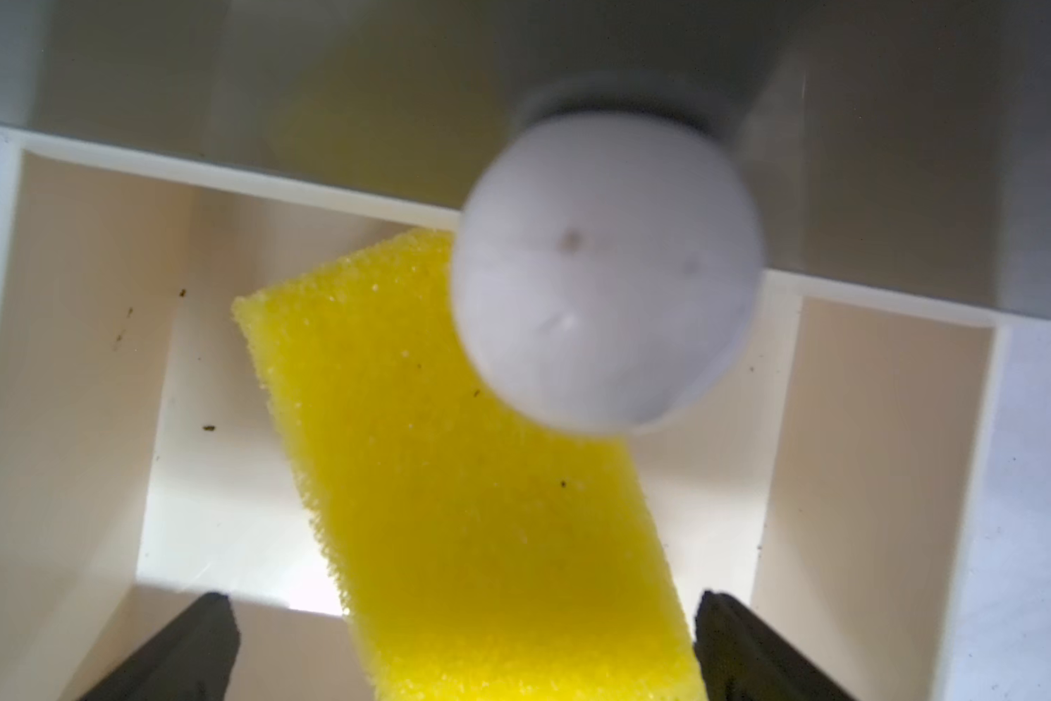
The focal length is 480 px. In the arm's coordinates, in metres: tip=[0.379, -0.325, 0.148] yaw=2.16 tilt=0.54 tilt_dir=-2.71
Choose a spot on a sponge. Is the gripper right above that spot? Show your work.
Sponge: at (484, 526)
Going straight down, the gripper lands at: (469, 608)
Offset right in the picture: about 0.003 m
Offset up in the picture: about 0.016 m
Picture right, in the arm's axes = (cos(yaw), sin(yaw)) = (cos(2.16), sin(2.16)) = (-0.556, 0.831)
Picture up, in the arm's axes = (-sin(yaw), cos(yaw)) = (-0.831, -0.556)
Move = offset right * picture right + offset up * picture up = 0.003 * (-0.556, 0.831) + 0.016 * (-0.831, -0.556) = (-0.015, -0.006) m
New position = tip + move = (0.379, -0.325) + (-0.015, -0.006) = (0.364, -0.331) m
Length of the move = sqrt((-0.015)^2 + (-0.006)^2) = 0.016 m
Lined up (within 0.02 m)? 0.016 < 0.02, so yes
